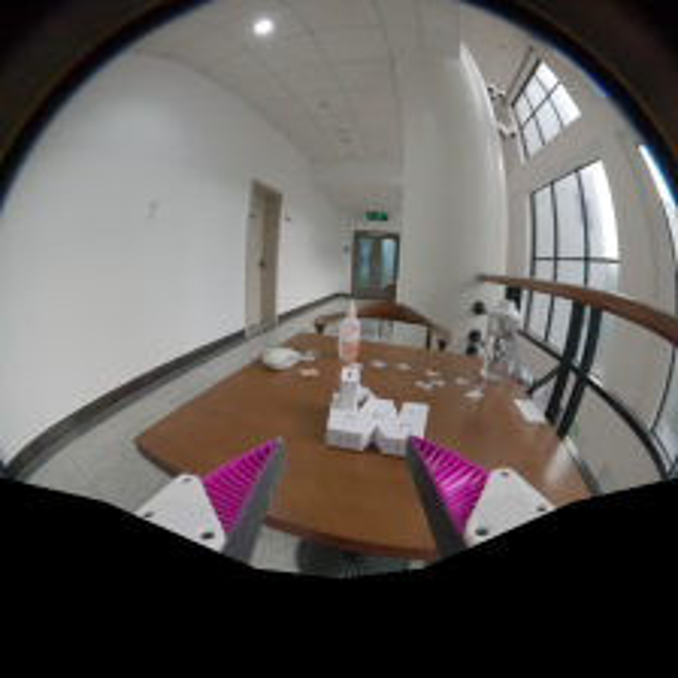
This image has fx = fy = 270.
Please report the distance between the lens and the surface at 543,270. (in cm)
473.5 cm
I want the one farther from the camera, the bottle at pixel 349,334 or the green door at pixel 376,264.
The green door
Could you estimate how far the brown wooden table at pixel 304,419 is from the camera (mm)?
420 mm
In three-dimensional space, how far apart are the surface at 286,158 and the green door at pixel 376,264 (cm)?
446.7 cm
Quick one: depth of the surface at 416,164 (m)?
1.605 m
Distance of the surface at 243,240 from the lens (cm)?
301.9 cm
